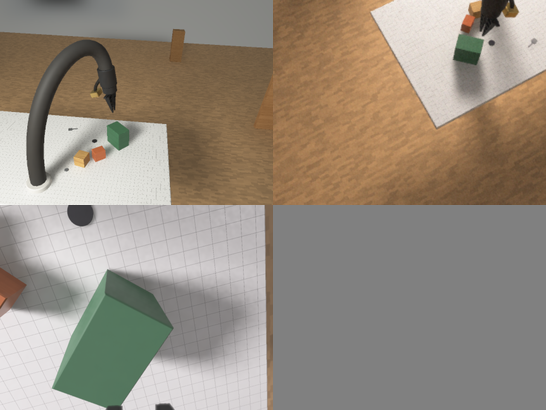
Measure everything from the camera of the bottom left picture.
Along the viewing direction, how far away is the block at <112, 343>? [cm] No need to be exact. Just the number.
17
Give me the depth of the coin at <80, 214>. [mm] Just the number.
214
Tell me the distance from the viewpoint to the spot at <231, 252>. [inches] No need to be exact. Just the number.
10
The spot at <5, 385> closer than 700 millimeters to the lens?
Yes.
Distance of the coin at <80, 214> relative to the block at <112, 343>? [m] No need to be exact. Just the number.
0.14
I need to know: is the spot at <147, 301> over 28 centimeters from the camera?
No.
